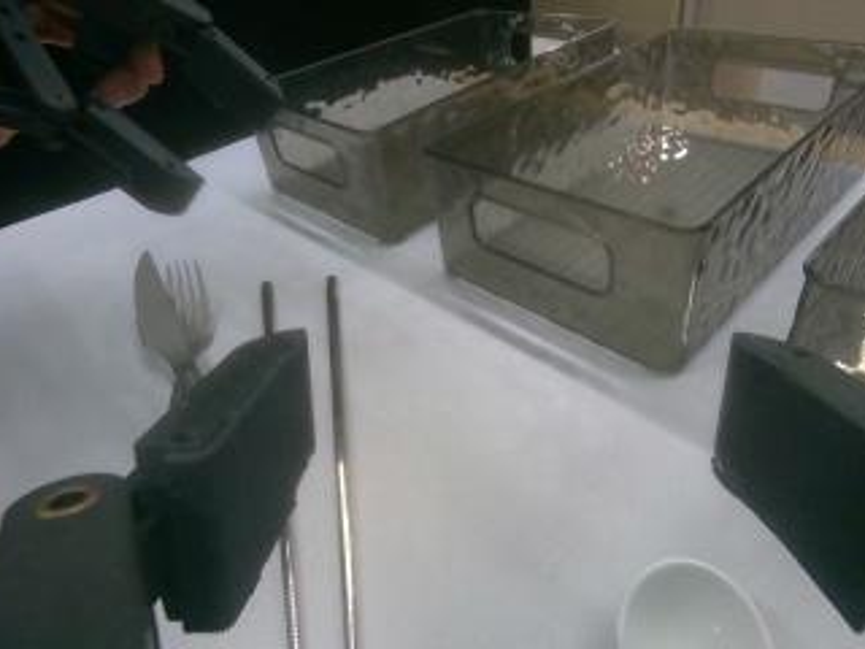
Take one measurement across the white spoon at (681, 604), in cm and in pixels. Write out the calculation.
Physical size ≈ 3.7 cm
Edge pixels: (623, 604), (755, 604)
Apparent size = 755 − 623 = 132 px
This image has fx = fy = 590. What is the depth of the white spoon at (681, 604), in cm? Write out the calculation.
Depth = focal length × physical size ÷ apparent size = 590 × 3.7 ÷ 132 = 16.5 cm
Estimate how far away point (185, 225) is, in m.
0.431
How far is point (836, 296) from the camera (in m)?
0.185
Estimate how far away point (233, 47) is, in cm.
25.3
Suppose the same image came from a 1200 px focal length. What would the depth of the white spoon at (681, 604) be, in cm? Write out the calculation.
Depth = focal length × physical size ÷ apparent size = 1200 × 3.7 ÷ 132 = 33.6 cm
